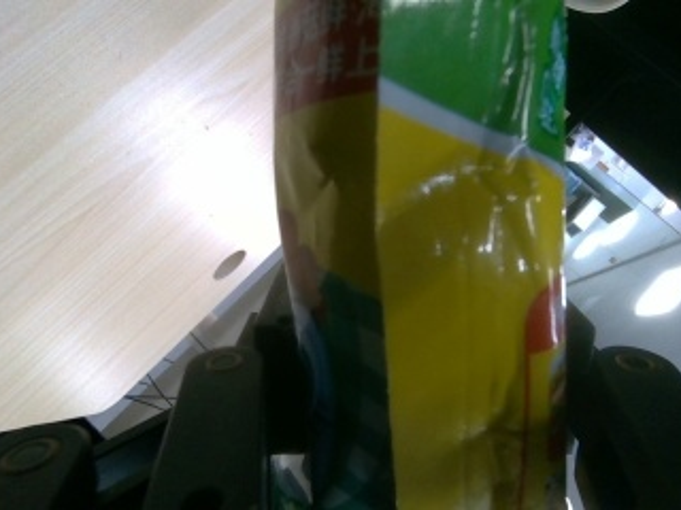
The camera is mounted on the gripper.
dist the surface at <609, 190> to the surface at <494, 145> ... 4165 millimeters
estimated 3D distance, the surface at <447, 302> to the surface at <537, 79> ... 33 millimeters
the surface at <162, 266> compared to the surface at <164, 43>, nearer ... The surface at <164, 43>
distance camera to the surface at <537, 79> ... 62 millimeters
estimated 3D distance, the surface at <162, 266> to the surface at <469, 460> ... 485 millimeters
